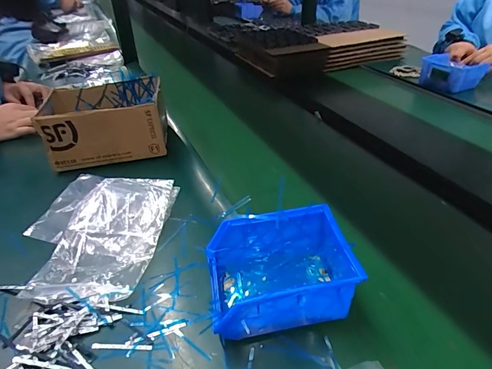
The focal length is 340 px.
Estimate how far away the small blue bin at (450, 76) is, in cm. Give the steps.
Opposite edges: (423, 57), (486, 74)
Actual size ≈ 17.5 cm
Size in pixels = √((486 − 423)² + (74 − 57)²) = 65 px
Depth = focal length × actual size ÷ size in pixels = 340 × 17.5 ÷ 65 = 91.5 cm
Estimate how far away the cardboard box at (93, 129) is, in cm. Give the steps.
Opposite edges: (37, 133), (166, 113)
Actual size ≈ 24.3 cm
Size in pixels = √((166 − 37)² + (133 − 113)²) = 131 px
Depth = focal length × actual size ÷ size in pixels = 340 × 24.3 ÷ 131 = 63.1 cm
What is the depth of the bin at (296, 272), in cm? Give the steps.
Opposite edges: (212, 303), (366, 273)
Actual size ≈ 16.3 cm
Size in pixels = √((366 − 212)² + (303 − 273)²) = 157 px
Depth = focal length × actual size ÷ size in pixels = 340 × 16.3 ÷ 157 = 35.3 cm
